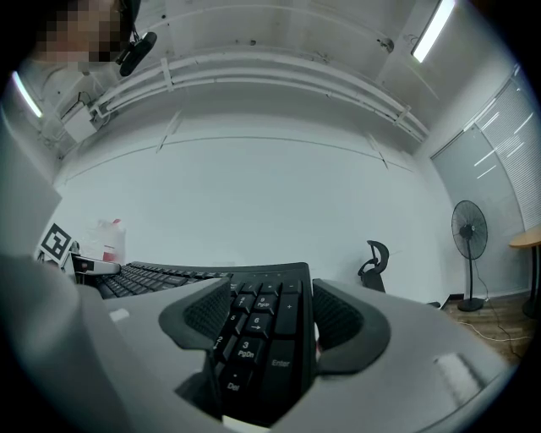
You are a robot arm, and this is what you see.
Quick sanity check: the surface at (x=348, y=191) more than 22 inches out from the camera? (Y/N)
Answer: Y.
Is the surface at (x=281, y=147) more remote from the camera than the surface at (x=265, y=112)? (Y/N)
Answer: N.
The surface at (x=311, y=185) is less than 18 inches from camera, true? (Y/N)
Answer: N.
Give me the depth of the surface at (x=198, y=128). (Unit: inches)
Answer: Approx. 42.8 inches.
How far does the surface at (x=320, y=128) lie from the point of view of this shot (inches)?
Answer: Approx. 51.9 inches.
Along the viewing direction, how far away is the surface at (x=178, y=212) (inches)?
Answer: Approx. 29.5 inches.
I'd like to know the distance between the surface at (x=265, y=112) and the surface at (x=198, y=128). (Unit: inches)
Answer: Approx. 31.3 inches.
